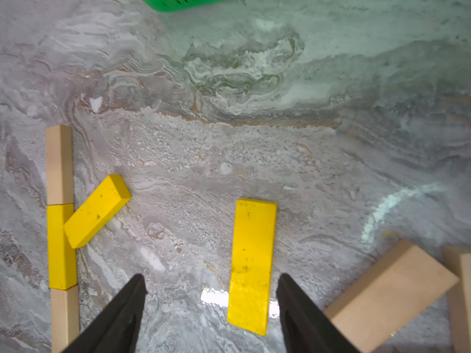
Prompt: For alignment with the loose yellow bar at x=251, y=262, would you move the gripper left or right?
Response: right

Prompt: How much lateral travel brings the tool tip in line with the wood bar at x=59, y=165 in centimetres? Leave out the unit. Count right as positive.
Response: -17.9

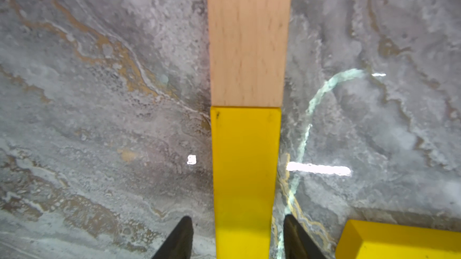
Prompt: For alignment with the loose bar at x=415, y=252, would you move the gripper left or right?
Response: right

Prompt: How much lateral travel brings the tool tip in line with the yellow bar at x=244, y=186 in centimetres? Leave out the unit. Positive means right.
Response: 0.3

